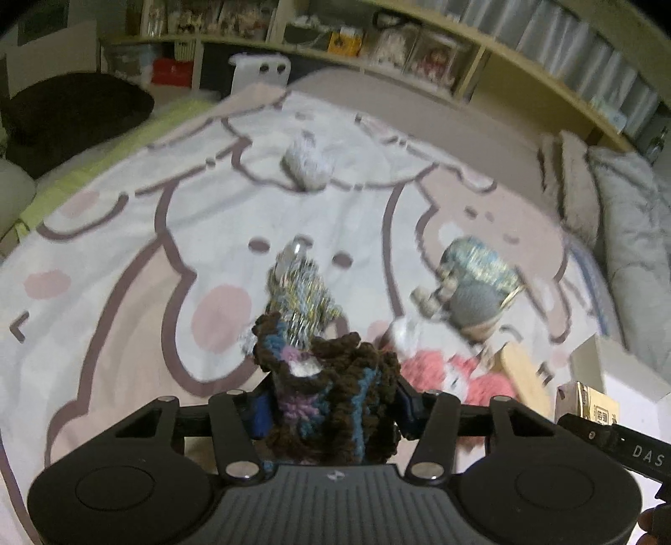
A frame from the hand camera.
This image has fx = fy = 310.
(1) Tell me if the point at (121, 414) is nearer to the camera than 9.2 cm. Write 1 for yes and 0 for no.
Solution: 0
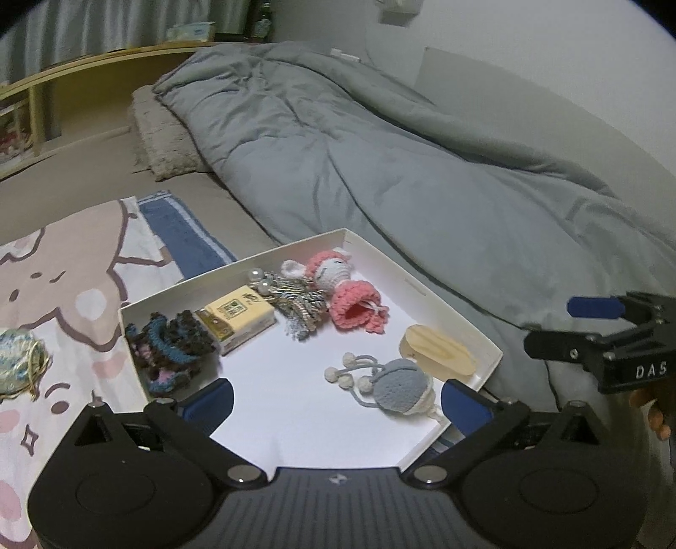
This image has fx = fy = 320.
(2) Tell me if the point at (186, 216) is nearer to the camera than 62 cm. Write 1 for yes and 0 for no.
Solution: 1
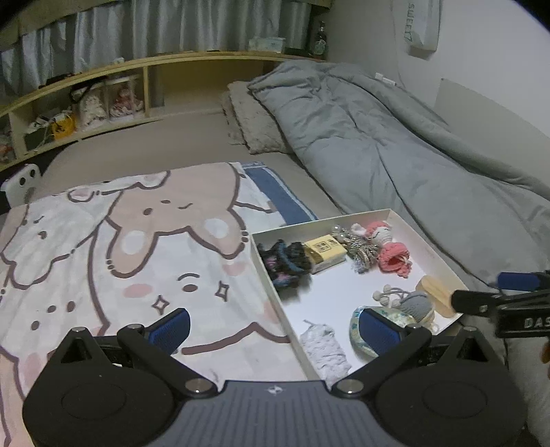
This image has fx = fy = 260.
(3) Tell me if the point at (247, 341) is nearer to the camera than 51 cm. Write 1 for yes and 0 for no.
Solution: 1
